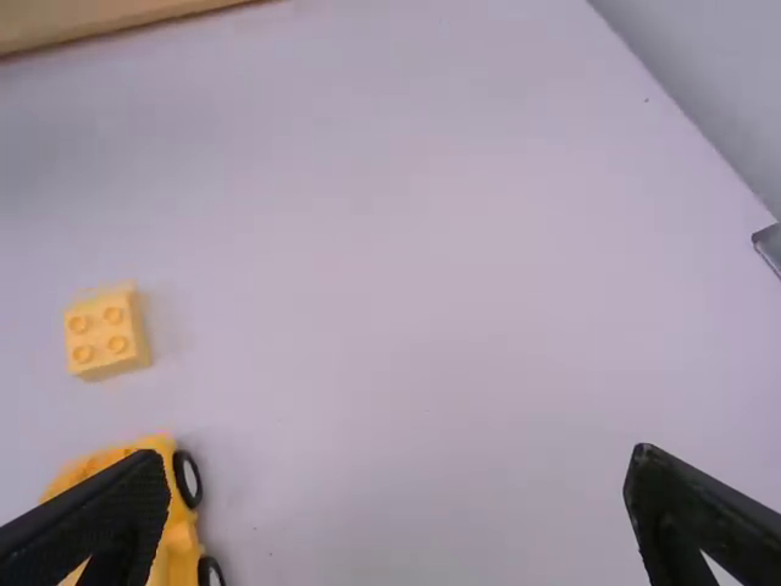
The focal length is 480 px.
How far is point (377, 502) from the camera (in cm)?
23.5
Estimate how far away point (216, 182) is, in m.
0.301
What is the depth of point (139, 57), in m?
0.339
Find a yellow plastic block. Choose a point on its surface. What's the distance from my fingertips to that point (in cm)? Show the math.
Where the fingertips would meet: pixel (395, 474), depth ≈ 9.5 cm
Yellow plastic block: pixel (104, 326), depth ≈ 24.0 cm
Forward = object depth - fingertip depth = 24.0 - 9.5 = 14.5 cm
Right of the fingertips ≈ -14.6 cm
Down from the fingertips ≈ -2.1 cm
Straight-line distance = √(forward² + right² + down²) = √(14.5² + (-14.6)² + (-2.1)²) = 20.7 cm
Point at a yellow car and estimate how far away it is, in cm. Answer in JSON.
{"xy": [179, 564], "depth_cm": 19.1}
